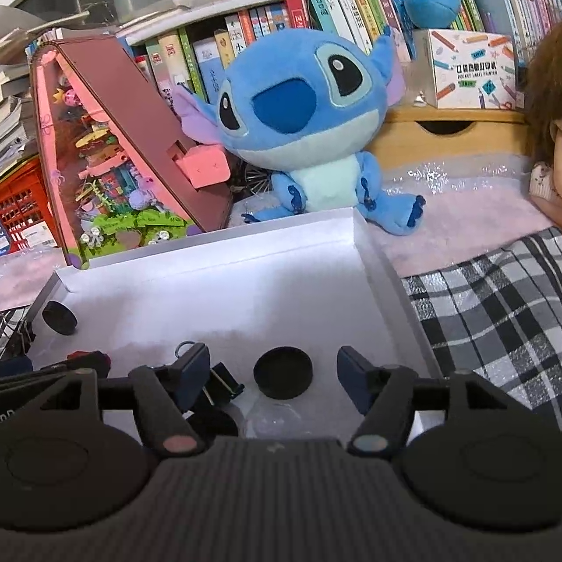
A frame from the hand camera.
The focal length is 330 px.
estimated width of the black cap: 3 cm
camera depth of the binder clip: 17 cm
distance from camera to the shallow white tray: 24 cm
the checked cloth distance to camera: 16 cm
